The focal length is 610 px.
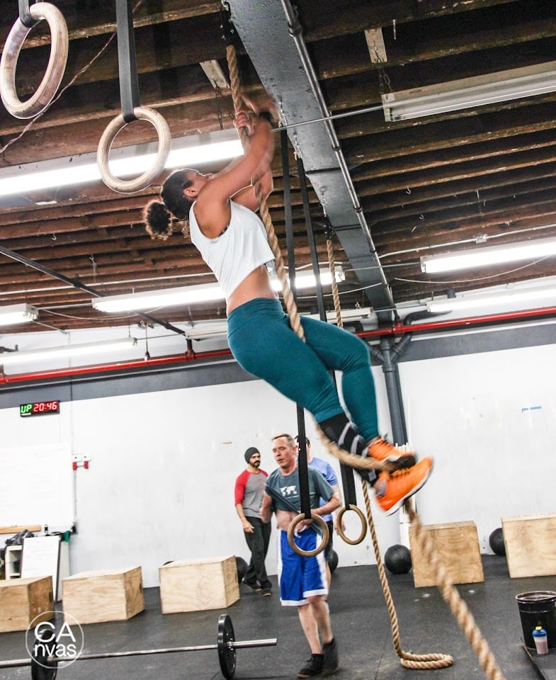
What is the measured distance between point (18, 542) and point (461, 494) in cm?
613

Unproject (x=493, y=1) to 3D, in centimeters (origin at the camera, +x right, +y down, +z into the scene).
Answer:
(104, -163, 294)

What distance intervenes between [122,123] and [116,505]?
7823 mm

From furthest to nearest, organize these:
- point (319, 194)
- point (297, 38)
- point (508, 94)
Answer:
point (319, 194) > point (508, 94) > point (297, 38)

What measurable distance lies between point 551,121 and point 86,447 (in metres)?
7.60

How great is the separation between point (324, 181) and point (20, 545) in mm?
6917

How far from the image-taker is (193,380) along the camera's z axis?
30.0ft

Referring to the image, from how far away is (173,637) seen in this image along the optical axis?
5.38 metres

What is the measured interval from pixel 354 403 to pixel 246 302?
504 mm

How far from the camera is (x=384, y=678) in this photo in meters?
3.76

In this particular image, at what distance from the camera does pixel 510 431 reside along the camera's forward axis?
8180 mm

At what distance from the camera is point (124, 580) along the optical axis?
21.4ft

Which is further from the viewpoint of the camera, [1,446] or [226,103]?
[1,446]

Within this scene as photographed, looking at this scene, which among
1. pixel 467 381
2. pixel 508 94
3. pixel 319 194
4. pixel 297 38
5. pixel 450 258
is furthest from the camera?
pixel 467 381

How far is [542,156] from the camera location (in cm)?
454

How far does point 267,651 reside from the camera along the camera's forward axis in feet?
15.5

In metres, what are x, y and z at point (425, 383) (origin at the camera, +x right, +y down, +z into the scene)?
(2.07, 0.61, 8.55)

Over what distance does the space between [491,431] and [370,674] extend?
16.5ft

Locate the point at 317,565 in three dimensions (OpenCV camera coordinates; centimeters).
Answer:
(26, 148, 399)

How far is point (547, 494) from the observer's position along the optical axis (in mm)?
7926

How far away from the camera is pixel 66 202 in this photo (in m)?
4.45

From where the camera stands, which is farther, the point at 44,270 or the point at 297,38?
the point at 44,270

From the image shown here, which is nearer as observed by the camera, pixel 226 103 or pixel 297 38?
pixel 297 38
